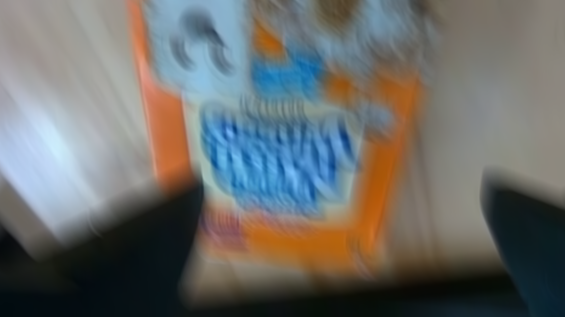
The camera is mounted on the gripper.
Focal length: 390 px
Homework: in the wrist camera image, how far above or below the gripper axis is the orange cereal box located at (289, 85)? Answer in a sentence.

In the gripper frame, the vertical correction needed to align with the orange cereal box located at (289, 85) is 29mm up.

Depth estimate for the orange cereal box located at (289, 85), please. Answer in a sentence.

The orange cereal box located at (289, 85) is at a depth of 105mm.

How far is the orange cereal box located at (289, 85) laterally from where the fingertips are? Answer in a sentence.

The lateral offset of the orange cereal box located at (289, 85) from the gripper fingertips is 16mm left.

